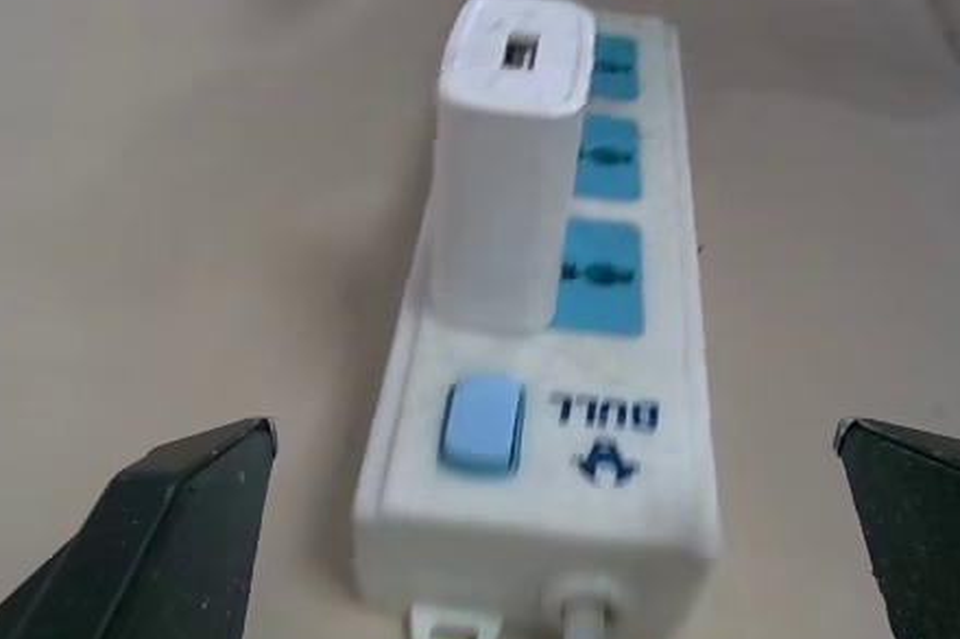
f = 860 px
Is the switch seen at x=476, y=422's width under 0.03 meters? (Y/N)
Y
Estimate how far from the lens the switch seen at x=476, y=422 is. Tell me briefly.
From the viewpoint of this photo, the switch seen at x=476, y=422 is 13.3 centimeters away.
